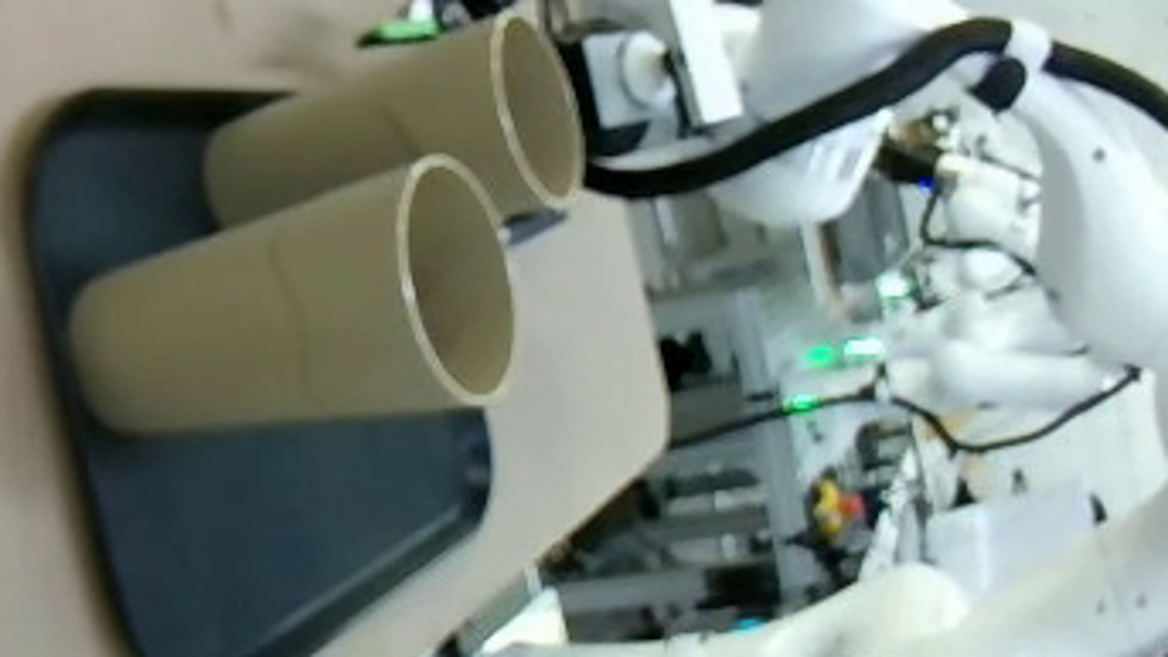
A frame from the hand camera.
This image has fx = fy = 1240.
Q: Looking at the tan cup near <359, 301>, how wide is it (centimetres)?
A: 7.1 cm
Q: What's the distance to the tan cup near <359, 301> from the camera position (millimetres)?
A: 391 mm
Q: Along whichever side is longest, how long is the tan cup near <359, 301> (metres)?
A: 0.170 m
